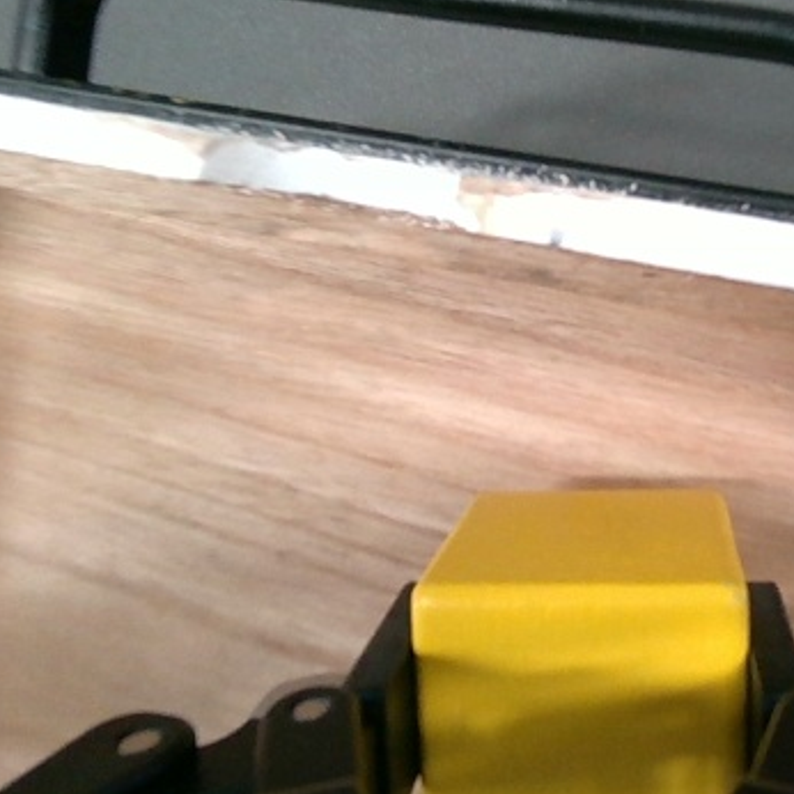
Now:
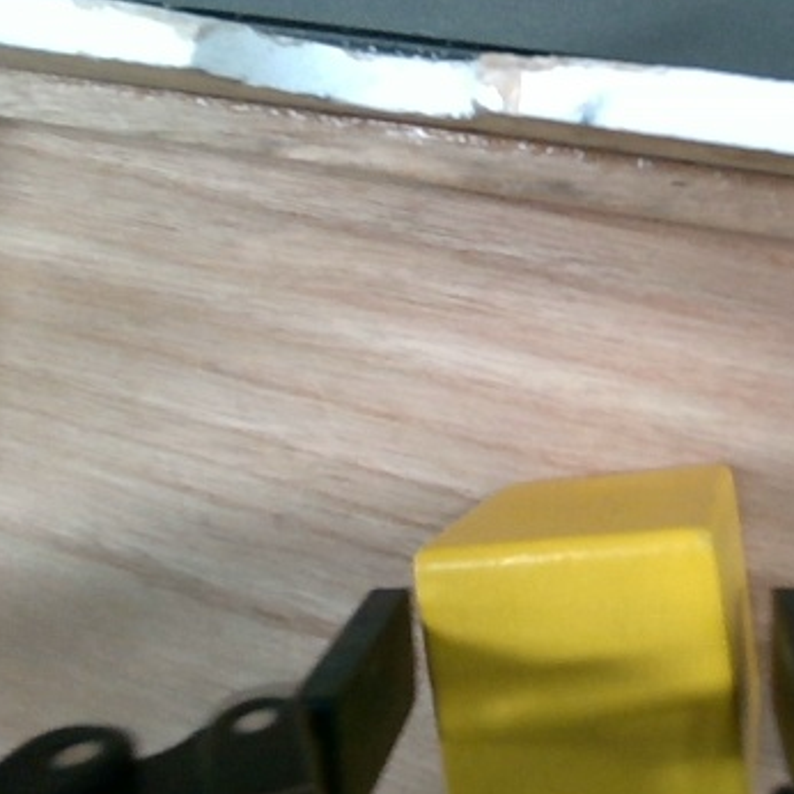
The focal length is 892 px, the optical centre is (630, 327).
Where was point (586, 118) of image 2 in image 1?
[554, 241]
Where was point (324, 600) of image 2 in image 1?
[324, 630]
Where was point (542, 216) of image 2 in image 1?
[529, 281]
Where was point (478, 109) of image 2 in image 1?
[458, 226]
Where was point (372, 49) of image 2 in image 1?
[365, 147]
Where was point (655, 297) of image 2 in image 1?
[633, 359]
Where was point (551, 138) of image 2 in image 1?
[527, 245]
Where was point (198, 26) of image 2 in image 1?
[204, 142]
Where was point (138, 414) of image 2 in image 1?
[151, 454]
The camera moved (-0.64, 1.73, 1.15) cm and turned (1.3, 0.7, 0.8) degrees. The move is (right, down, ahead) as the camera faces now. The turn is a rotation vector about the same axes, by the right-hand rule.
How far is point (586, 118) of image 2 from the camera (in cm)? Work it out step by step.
Same point in image 1: (554, 241)
Lens distortion: small
Without the rotation = (554, 241) rotated by (-1.3, -0.7, -0.8) degrees = (542, 262)
Shift in y = 262 − 118 = 144 px
Pixels from centre = 262 − 327 = -65 px
Depth = (focal length × move down − pixels from centre × move ahead) / shift = (892 × 1.73 − (-65) × 1.15) / 144 = (1543.16 − (-74.75)) / 144 = 1617.91 / 144 = 11.2 cm
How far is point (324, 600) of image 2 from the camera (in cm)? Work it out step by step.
Same point in image 1: (324, 630)
Lens distortion: small
Without the rotation = (324, 630) rotated by (-1.3, -0.7, -0.8) degrees = (314, 658)
Shift in y = 658 − 600 = 58 px
Pixels from centre = 658 − 327 = 331 px
Depth = (focal length × move down − pixels from centre × move ahead) / shift = (892 × 1.73 − 331 × 1.15) / 58 = (1543.16 − 380.65) / 58 = 1162.51 / 58 = 20.0 cm
